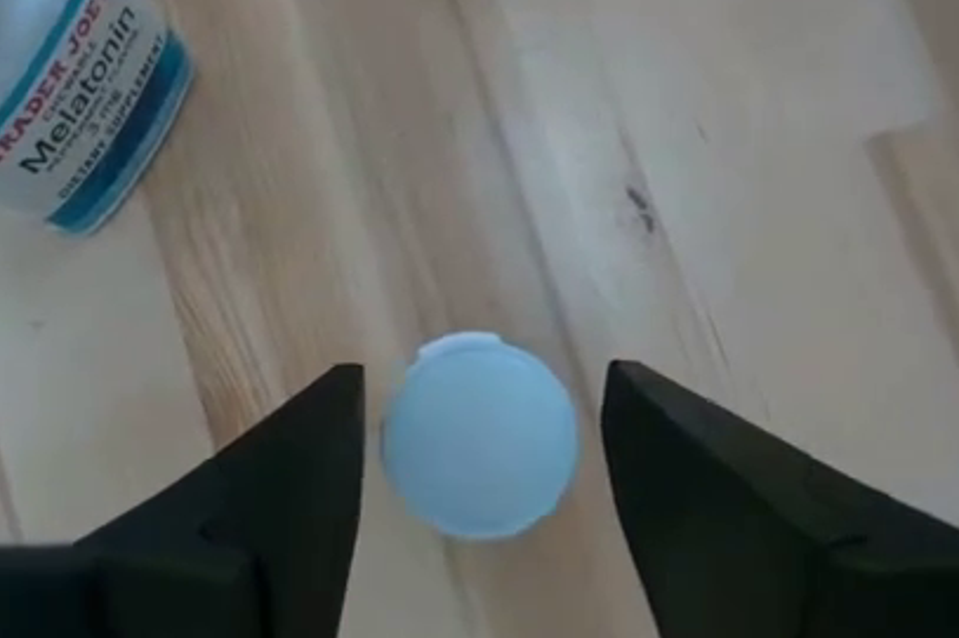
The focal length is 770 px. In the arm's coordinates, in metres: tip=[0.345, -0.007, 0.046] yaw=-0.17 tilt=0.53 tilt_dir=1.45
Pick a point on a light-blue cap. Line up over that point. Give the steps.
Light-blue cap: pixel (479, 436)
Spot straight below the gripper: (493, 400)
Offset right in the picture ≈ -0.003 m
Offset up in the picture ≈ -0.006 m
Picture right, in the arm's axes = (cos(yaw), sin(yaw)) = (cos(-0.17), sin(-0.17)) = (0.986, -0.169)
Picture up, in the arm's axes = (-sin(yaw), cos(yaw)) = (0.169, 0.986)
Move = offset right × picture right + offset up × picture up = -0.003 × (0.986, -0.169) + (-0.006) × (0.169, 0.986) = (-0.004, -0.005) m
Target = tip + move = (0.345, -0.007) + (-0.004, -0.005) = (0.341, -0.012) m
Distance to move = √((-0.004)² + (-0.005)²) = 0.006 m
Lined up to begin with (within 0.02 m)? 0.006 < 0.02, so yes
